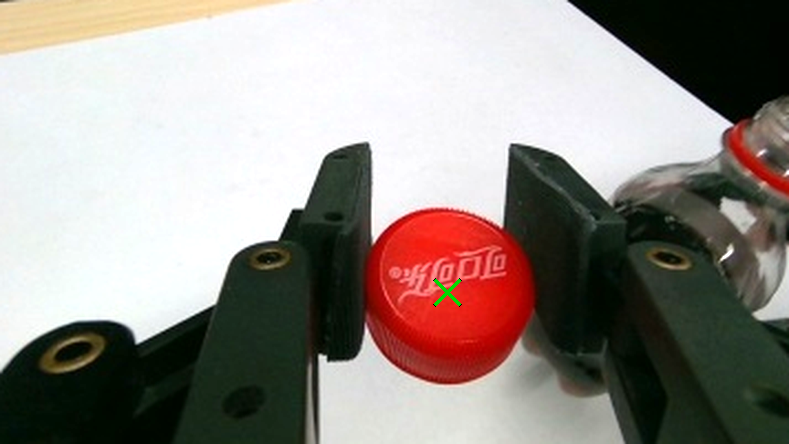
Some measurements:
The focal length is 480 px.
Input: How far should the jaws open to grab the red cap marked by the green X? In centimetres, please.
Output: 3.0 centimetres.
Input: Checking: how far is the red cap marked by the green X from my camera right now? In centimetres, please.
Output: 8.6 centimetres.
